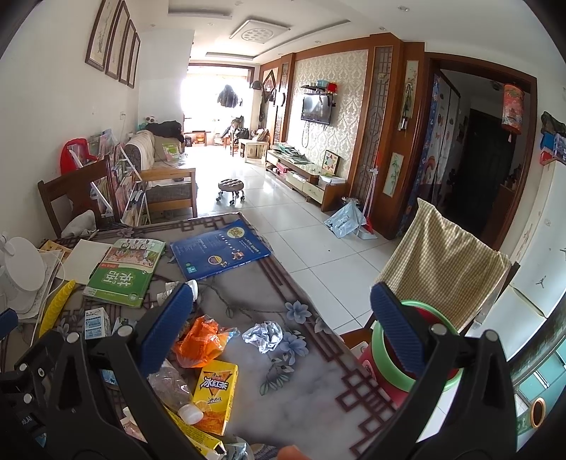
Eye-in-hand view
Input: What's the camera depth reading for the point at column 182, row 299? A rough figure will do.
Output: 0.1 metres.
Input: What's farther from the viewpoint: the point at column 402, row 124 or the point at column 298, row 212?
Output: The point at column 298, row 212.
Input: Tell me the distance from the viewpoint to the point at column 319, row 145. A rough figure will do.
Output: 3.2 metres.
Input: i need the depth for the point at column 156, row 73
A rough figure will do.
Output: 2.4 metres.
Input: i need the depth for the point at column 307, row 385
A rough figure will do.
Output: 0.3 metres.
